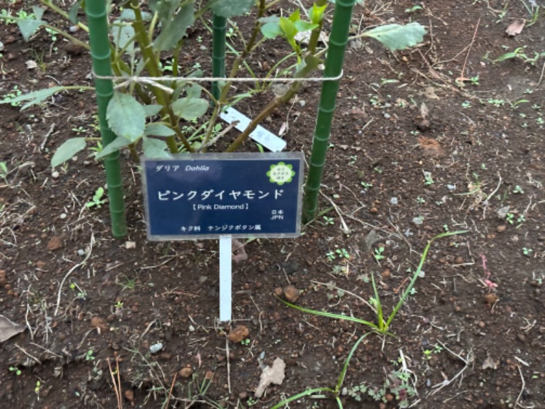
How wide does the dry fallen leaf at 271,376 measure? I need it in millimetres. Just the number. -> 28
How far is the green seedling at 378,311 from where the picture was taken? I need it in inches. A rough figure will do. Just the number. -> 44
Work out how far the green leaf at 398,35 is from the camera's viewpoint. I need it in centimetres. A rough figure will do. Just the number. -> 104
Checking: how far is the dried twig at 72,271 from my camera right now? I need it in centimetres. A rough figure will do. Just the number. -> 114
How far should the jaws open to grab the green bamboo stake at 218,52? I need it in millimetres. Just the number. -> 17
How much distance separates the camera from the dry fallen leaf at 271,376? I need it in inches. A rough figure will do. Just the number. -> 43
